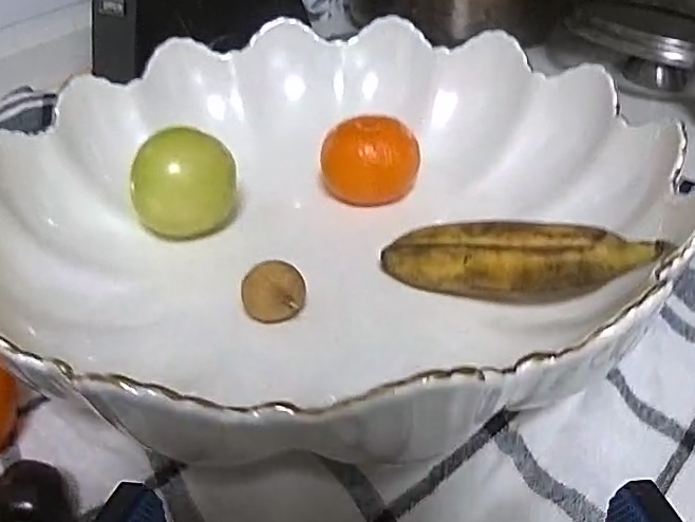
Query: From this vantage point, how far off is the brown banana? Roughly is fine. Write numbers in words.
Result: Twenty-three centimetres
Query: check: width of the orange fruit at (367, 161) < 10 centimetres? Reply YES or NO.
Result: YES
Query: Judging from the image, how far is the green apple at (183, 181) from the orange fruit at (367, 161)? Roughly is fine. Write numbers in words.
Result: Eight centimetres
